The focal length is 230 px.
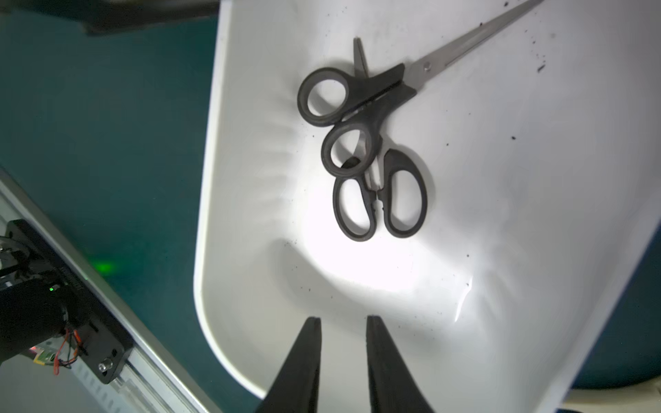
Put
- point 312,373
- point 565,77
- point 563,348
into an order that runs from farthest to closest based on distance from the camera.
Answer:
point 565,77 > point 563,348 > point 312,373

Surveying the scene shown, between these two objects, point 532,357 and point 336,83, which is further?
point 336,83

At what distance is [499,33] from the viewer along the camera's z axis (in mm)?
124

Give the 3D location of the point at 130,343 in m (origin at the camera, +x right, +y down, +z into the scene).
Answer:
(-0.209, 0.134, 0.240)

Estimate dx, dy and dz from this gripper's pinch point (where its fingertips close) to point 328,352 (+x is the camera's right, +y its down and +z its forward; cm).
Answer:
(-0.2, 3.9, 5.6)

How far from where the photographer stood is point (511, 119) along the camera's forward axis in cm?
12.8

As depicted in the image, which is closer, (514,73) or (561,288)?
(561,288)

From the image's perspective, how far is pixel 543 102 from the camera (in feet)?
0.40

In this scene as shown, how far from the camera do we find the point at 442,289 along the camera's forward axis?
0.492ft

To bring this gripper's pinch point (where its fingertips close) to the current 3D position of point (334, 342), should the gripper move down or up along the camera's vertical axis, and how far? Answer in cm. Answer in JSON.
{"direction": "down", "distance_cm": 3.5}

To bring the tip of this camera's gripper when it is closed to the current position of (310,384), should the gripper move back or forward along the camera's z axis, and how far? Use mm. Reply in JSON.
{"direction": "back", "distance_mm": 34}

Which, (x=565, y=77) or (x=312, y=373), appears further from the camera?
(x=565, y=77)

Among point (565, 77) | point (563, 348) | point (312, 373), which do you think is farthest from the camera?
point (565, 77)

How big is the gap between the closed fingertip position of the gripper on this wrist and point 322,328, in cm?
7.2

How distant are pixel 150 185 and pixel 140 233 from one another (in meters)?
0.05

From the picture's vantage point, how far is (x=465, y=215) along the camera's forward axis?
141mm

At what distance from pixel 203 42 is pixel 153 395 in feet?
1.07

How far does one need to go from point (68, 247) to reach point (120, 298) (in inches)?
3.21

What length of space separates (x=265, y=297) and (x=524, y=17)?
8.52 inches

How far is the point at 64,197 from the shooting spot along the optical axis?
245mm

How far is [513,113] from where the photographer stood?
5.00 inches

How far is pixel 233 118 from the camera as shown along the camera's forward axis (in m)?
0.12

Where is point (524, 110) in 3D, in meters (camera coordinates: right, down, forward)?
(0.105, -0.047, 0.125)

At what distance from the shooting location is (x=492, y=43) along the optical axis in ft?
0.41

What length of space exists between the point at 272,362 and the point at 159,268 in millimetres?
155

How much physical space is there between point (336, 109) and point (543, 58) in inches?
4.36

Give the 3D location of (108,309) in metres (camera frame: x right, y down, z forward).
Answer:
(-0.237, 0.104, 0.246)
